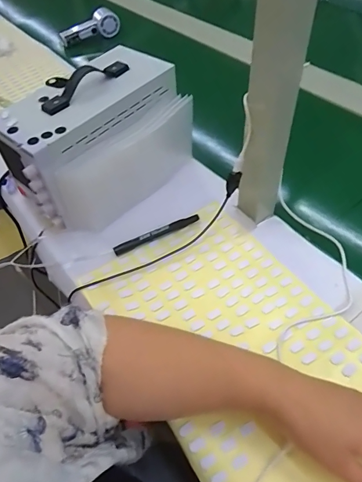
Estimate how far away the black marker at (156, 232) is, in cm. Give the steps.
Edge pixels: (114, 252), (199, 216)
True size across the view ≈ 13.3 cm
Apparent size = √((199 - 114)² + (252 - 216)²) = 92 px
Focal length ≈ 380 px
Distance = focal length × true size / apparent size = 380 × 13.3 / 92 = 54.9 cm
